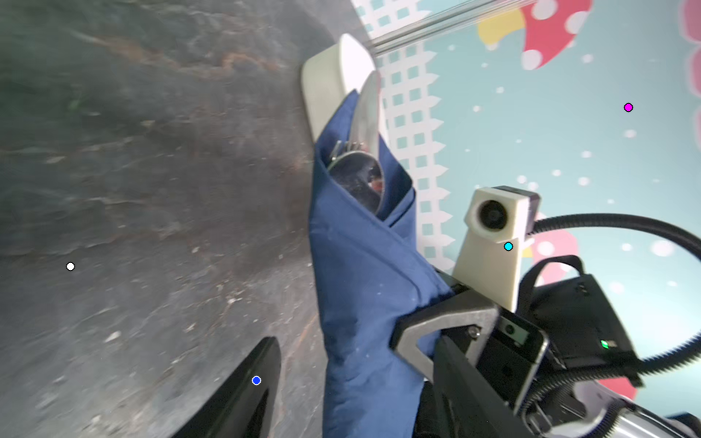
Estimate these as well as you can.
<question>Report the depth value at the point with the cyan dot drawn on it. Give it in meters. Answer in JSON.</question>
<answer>{"result_m": 0.177}</answer>
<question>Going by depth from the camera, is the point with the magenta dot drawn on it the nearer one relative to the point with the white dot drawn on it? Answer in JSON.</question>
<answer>{"result": false}</answer>
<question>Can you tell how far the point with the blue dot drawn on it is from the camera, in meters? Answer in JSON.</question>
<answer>{"result_m": 0.075}</answer>
